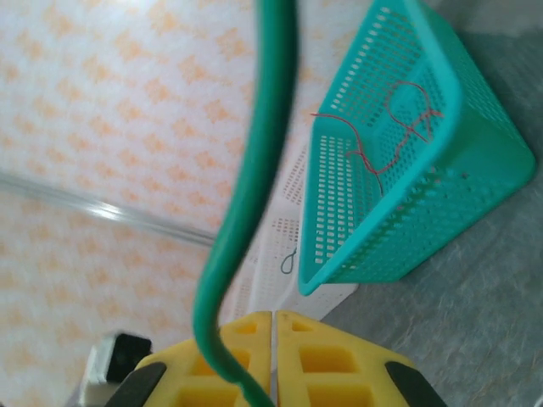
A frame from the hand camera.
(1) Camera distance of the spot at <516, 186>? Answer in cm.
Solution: That's 24.9 cm.
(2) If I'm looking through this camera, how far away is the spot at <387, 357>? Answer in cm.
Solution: 6.5 cm, roughly.
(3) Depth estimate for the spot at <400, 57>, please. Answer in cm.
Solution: Somewhere near 47.1 cm.
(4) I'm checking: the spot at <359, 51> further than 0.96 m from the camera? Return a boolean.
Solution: False
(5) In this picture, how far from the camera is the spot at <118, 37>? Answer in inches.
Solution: Close to 23.2 in.
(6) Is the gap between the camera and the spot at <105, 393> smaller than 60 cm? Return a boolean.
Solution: True
